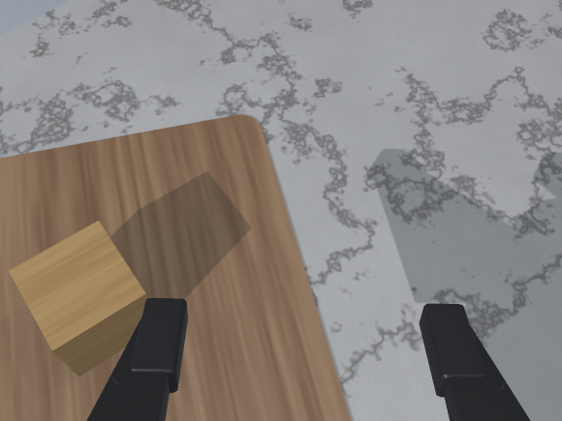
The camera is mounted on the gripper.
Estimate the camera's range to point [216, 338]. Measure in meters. about 0.198 m
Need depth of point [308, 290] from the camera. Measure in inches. about 8.2 in
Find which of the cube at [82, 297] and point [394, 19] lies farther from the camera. point [394, 19]
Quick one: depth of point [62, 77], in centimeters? about 25.0 cm
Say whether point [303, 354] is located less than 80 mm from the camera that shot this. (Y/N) N
